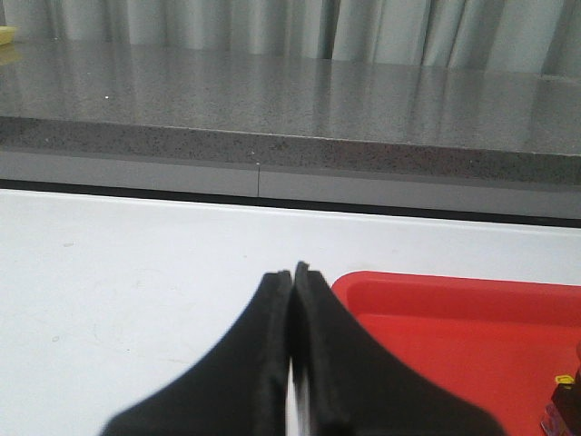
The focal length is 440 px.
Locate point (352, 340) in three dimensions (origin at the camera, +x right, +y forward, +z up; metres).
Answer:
(0.012, 0.084, -0.027)

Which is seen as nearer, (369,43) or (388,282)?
(388,282)

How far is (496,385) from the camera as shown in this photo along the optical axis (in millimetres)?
332

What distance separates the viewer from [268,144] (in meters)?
0.531

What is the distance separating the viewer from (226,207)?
562mm

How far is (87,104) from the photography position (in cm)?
59.5

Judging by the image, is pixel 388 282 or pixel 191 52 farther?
pixel 191 52

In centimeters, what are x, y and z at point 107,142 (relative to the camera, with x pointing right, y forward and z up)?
(-22.1, 53.8, 6.7)

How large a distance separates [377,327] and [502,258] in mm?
201

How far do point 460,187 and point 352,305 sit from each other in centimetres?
25.4

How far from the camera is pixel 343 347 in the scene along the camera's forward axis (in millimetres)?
81

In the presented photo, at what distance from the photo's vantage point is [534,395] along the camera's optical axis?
1.066 feet

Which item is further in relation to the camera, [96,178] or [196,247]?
[96,178]

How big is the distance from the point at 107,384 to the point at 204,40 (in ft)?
2.998

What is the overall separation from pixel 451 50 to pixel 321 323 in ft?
3.663

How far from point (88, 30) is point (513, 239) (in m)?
1.022

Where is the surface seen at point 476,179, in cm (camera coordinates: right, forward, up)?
(22.4, 54.2, 2.2)

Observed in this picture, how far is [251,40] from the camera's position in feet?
3.524

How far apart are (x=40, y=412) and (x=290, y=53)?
96.5cm

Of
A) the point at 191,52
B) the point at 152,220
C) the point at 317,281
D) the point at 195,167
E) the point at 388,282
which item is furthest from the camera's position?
the point at 191,52

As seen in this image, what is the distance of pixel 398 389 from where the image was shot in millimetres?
67

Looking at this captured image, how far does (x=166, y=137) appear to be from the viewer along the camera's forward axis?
0.532 m

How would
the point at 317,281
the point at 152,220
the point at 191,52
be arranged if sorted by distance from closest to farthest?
the point at 317,281 → the point at 152,220 → the point at 191,52
